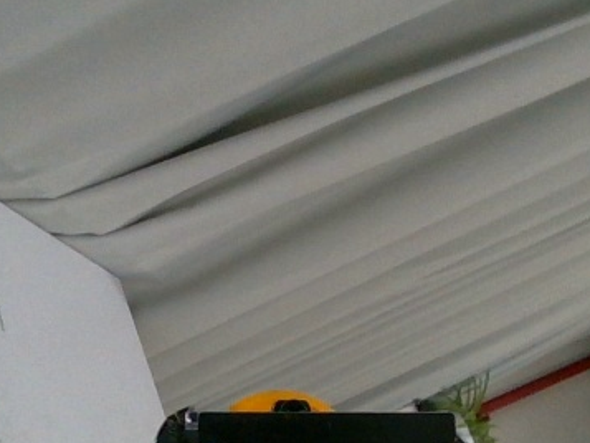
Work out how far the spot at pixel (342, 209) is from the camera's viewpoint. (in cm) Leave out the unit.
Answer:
103.2
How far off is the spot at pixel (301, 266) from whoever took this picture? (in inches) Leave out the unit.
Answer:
41.4
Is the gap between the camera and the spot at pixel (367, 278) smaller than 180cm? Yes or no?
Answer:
Yes.
